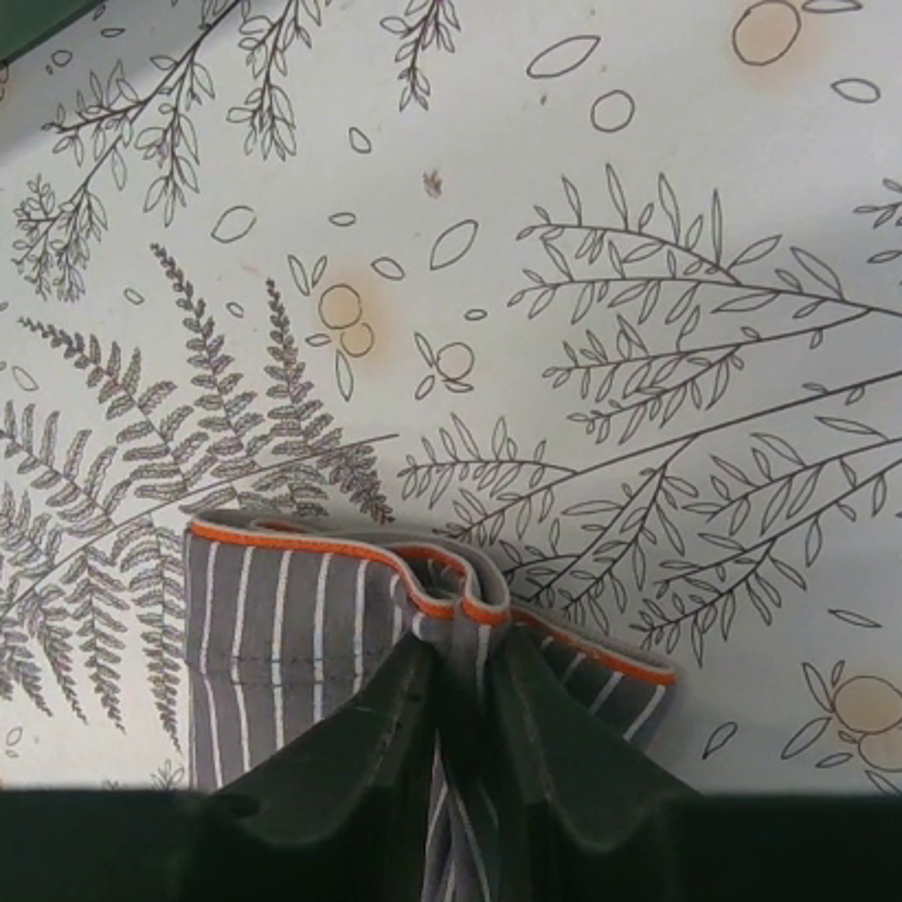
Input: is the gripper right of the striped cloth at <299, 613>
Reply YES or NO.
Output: YES.
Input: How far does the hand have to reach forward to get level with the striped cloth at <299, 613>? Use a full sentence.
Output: Depth-wise, along the approach, the striped cloth at <299, 613> lies in front of the fingers by 13 mm.
